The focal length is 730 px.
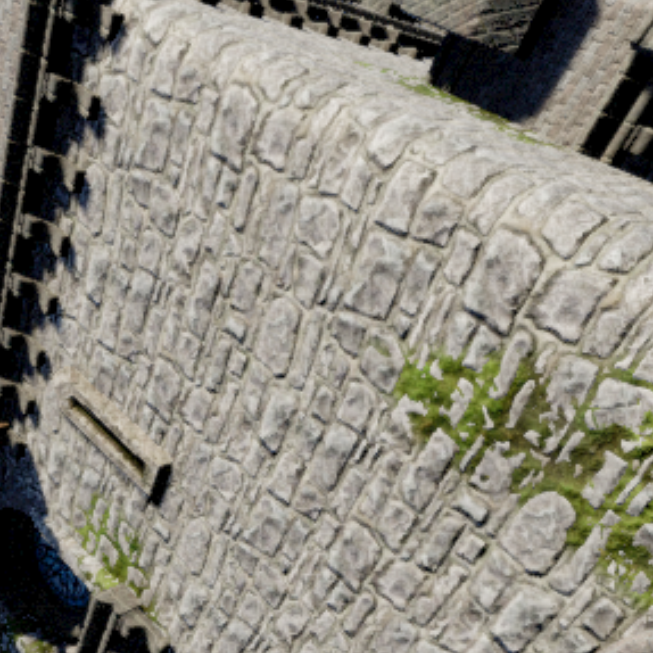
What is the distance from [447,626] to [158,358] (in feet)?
16.9

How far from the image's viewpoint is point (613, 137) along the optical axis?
11045 mm

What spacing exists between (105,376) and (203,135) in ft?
12.6

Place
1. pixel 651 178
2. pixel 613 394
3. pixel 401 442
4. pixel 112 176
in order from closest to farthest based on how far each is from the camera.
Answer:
pixel 613 394, pixel 401 442, pixel 112 176, pixel 651 178

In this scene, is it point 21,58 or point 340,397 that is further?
point 21,58

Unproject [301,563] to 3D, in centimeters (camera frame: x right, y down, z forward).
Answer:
(-32, 303, 905)

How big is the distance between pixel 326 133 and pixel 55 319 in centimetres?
550

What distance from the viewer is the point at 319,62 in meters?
9.54

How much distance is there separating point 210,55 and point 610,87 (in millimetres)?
5185

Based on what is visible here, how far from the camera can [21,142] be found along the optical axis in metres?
10.7

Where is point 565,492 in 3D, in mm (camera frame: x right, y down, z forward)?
(2193, 1612, 7213)

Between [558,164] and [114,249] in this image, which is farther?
[114,249]

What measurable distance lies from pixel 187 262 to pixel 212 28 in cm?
273

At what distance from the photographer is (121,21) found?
979 centimetres

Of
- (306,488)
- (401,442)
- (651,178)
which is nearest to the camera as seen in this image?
(401,442)

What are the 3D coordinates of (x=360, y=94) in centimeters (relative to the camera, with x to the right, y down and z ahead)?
(27, -240, 860)

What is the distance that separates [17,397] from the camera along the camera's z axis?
12.1 metres

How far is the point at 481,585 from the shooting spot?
775 cm

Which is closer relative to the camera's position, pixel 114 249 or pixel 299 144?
pixel 299 144

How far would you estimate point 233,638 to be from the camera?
390 inches

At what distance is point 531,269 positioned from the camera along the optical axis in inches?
285

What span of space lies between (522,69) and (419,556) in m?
7.02

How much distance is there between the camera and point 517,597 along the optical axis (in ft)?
24.8
